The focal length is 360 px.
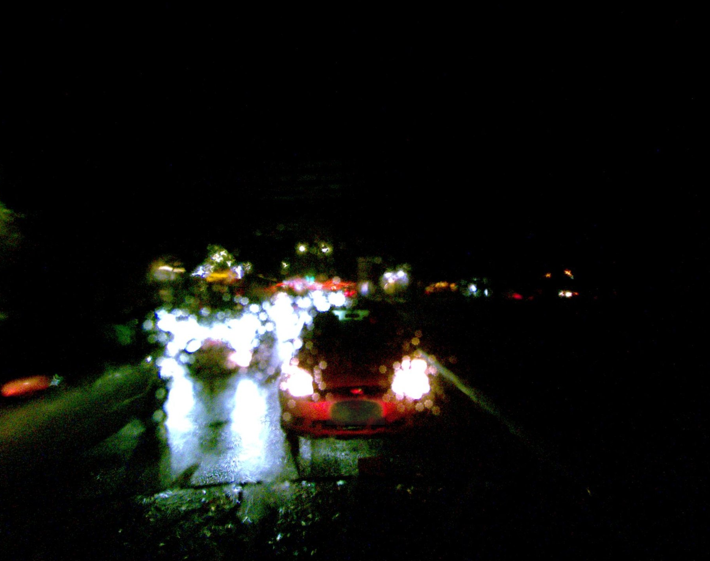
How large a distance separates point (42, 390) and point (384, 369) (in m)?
2.90

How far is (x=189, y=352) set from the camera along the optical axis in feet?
26.1

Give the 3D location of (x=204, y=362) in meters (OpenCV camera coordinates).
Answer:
(-3.38, 1.84, 8.02)

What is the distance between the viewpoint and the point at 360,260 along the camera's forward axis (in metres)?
42.0

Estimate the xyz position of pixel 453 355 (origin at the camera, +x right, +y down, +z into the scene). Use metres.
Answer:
(2.24, 1.69, 8.06)

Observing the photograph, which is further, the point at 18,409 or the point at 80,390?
the point at 80,390

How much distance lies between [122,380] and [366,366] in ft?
8.42

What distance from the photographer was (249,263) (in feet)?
245

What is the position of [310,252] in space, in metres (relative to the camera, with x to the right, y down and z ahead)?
(-9.76, -6.34, 80.23)

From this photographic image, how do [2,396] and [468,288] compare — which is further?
[468,288]

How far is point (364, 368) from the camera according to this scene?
381 cm

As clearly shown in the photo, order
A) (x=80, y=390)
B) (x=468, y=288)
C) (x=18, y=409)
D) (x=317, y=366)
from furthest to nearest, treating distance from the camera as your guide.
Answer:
(x=468, y=288) → (x=317, y=366) → (x=80, y=390) → (x=18, y=409)

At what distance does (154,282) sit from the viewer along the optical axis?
71.3 feet

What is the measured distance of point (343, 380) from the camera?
3.53 metres

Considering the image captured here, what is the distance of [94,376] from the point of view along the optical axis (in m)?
3.26

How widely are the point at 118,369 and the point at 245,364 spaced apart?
4.69 metres

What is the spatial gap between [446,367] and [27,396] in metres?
6.03

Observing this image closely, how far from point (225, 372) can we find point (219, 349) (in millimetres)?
546

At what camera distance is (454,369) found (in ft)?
22.0

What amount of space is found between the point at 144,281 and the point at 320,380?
20.8 metres

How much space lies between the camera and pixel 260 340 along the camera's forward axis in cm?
919

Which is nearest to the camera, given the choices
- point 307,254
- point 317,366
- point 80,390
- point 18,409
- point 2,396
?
point 18,409
